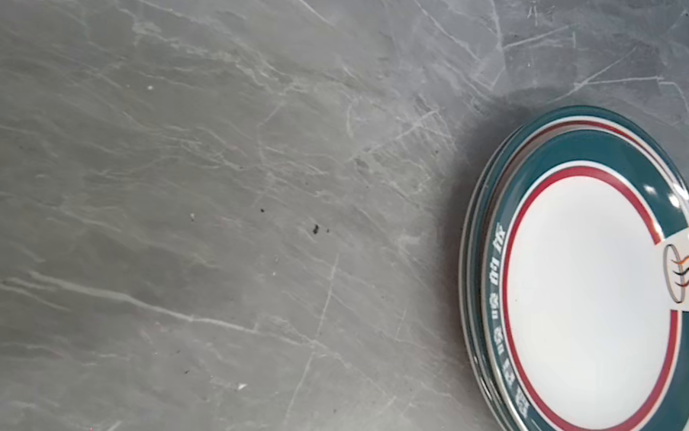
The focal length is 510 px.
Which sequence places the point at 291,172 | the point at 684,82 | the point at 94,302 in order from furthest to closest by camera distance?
the point at 684,82 → the point at 291,172 → the point at 94,302

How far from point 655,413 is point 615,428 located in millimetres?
32

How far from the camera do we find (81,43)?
22.2 cm

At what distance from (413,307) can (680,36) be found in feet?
1.056

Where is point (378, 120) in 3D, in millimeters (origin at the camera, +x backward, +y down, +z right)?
(-267, -45, 19)

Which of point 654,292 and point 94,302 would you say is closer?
point 94,302

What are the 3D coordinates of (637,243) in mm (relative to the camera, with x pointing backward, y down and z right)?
(-289, 16, 177)

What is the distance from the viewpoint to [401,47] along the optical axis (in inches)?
11.03

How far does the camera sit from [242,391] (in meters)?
0.220

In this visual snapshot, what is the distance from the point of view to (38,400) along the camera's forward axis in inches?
7.64

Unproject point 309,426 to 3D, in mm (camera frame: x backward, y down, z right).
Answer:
(-227, 88, -15)

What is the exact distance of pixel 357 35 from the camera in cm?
27.1

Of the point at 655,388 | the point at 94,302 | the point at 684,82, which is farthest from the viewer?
the point at 684,82

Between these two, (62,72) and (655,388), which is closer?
(62,72)

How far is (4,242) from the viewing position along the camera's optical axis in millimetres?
200

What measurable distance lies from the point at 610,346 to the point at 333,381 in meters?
0.158

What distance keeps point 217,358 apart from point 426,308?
10.3 cm

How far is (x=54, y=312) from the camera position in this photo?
20.1 centimetres

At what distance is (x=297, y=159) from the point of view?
24.7 centimetres

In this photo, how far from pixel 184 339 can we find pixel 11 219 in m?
0.072

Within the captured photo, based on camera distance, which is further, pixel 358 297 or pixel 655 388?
pixel 655 388

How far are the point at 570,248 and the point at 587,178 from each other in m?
0.041

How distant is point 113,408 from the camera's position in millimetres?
202
